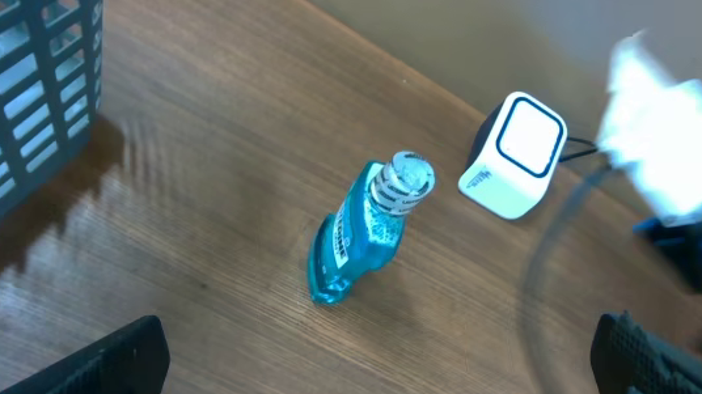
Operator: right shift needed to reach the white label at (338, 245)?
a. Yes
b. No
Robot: b
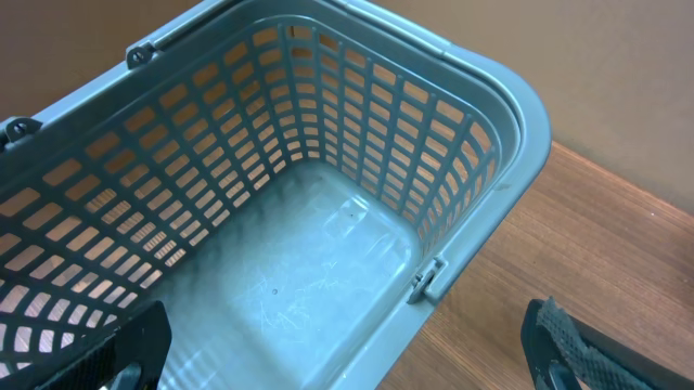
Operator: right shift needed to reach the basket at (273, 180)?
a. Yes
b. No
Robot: b
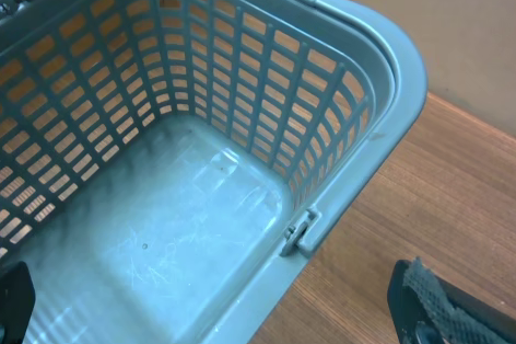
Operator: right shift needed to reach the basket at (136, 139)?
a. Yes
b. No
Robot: b
